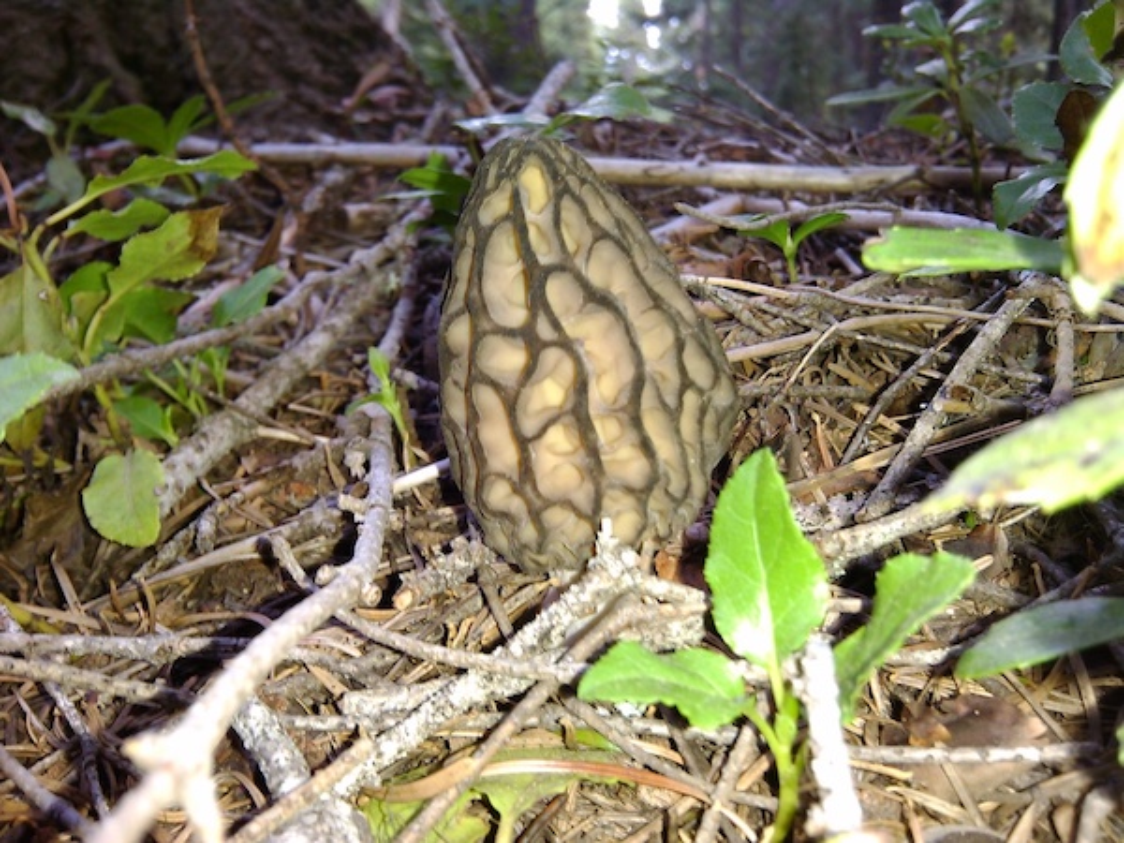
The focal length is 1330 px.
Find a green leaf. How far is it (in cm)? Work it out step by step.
Pixel: (763, 568)
Edges: (750, 458), (776, 669)
Size in the image = sqrt((776 - 750)**2 + (669 - 458)**2) = 213 px
Physical size ~ 3.0 cm
Depth = focal length * physical size / size in the image = 1330 * 3.0 / 213 = 18.7 cm
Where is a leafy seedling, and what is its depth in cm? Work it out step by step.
Pixel: (793, 236)
Edges: (742, 233), (845, 220)
Size in the image = sqrt((845 - 742)**2 + (233 - 220)**2) = 104 px
Physical size ~ 2.3 cm
Depth = focal length * physical size / size in the image = 1330 * 2.3 / 104 = 29.4 cm
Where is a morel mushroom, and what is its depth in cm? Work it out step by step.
Pixel: (574, 364)
Edges: (529, 139), (589, 555)
Size in the image = sqrt((589 - 529)**2 + (555 - 139)**2) = 420 px
Physical size ~ 7.3 cm
Depth = focal length * physical size / size in the image = 1330 * 7.3 / 420 = 23.1 cm
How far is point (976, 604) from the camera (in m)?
0.223
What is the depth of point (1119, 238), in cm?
14.1
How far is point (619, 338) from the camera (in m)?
0.229
